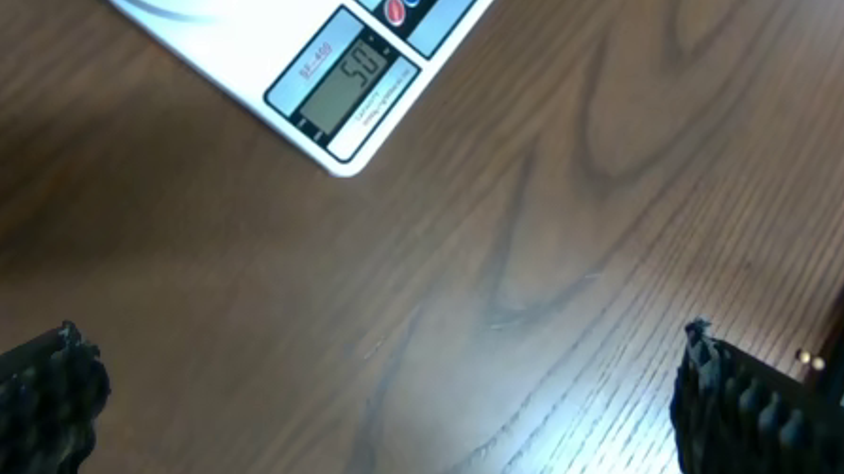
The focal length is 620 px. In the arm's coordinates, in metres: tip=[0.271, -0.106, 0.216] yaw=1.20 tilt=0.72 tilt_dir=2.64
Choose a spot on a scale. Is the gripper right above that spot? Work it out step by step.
Scale: pixel (320, 14)
Going straight down, the gripper lands at: (342, 332)
Gap right in the picture ≈ -0.017 m
Gap up in the picture ≈ 0.163 m
Picture right, in the arm's axes = (cos(yaw), sin(yaw)) = (cos(1.20), sin(1.20)) = (0.362, 0.932)
Picture up, in the arm's axes = (-sin(yaw), cos(yaw)) = (-0.932, 0.362)
Move = gap right × picture right + gap up × picture up = -0.017 × (0.362, 0.932) + 0.163 × (-0.932, 0.362) = (-0.158, 0.043) m
New position = tip + move = (0.271, -0.106) + (-0.158, 0.043) = (0.113, -0.063) m
Distance to move = √((-0.158)² + 0.043²) = 0.164 m
Lined up (within 0.02 m)? 0.164 ≥ 0.02, so no
